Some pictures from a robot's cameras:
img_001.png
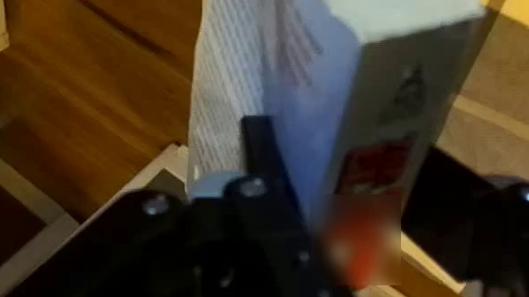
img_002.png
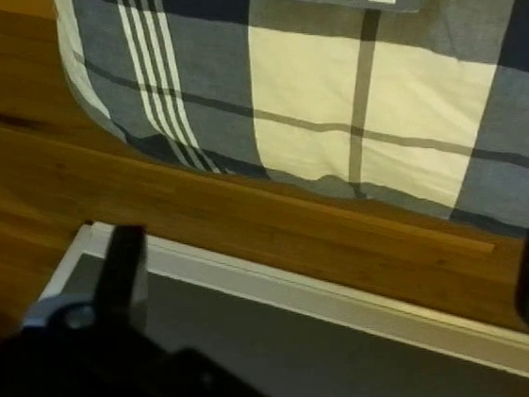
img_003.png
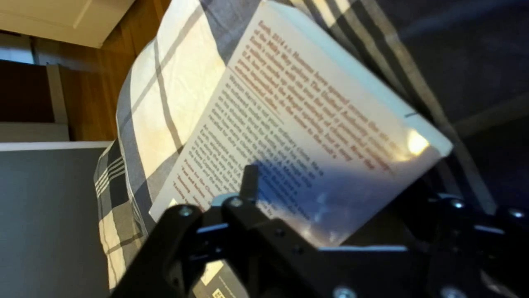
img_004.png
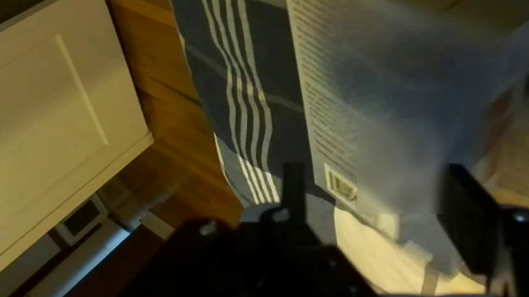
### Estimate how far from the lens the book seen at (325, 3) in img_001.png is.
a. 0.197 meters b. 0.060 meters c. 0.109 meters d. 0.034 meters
c. 0.109 meters

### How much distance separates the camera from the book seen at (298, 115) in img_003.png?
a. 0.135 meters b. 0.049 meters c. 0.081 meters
a. 0.135 meters

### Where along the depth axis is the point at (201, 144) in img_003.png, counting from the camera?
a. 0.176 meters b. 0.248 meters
a. 0.176 meters

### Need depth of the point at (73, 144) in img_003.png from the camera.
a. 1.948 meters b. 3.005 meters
a. 1.948 meters

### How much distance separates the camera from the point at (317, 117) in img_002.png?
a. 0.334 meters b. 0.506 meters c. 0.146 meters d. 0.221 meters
b. 0.506 meters

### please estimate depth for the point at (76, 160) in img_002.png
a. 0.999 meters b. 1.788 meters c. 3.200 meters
b. 1.788 meters

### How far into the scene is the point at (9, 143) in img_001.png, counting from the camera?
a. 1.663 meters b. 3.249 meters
b. 3.249 meters

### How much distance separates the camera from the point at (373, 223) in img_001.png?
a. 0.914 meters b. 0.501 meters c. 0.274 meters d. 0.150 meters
d. 0.150 meters

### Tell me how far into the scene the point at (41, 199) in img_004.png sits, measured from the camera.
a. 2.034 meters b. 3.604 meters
a. 2.034 meters

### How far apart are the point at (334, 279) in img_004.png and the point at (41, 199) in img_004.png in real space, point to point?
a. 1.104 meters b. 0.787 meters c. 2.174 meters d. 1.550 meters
c. 2.174 meters

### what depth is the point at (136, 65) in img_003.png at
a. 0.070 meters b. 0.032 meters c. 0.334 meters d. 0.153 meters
c. 0.334 meters

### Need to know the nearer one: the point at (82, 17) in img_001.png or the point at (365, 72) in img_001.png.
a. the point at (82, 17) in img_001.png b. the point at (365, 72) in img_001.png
b. the point at (365, 72) in img_001.png

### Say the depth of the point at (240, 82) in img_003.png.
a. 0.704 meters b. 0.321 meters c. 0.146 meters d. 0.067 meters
c. 0.146 meters

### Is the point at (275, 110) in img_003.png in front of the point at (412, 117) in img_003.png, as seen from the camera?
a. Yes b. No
b. No

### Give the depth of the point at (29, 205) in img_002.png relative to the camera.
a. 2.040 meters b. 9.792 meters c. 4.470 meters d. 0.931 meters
a. 2.040 meters

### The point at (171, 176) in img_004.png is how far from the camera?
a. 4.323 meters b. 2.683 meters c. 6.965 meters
b. 2.683 meters

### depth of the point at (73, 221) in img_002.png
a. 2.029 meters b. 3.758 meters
a. 2.029 meters

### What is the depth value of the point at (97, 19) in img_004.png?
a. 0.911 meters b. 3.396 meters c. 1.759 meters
c. 1.759 meters

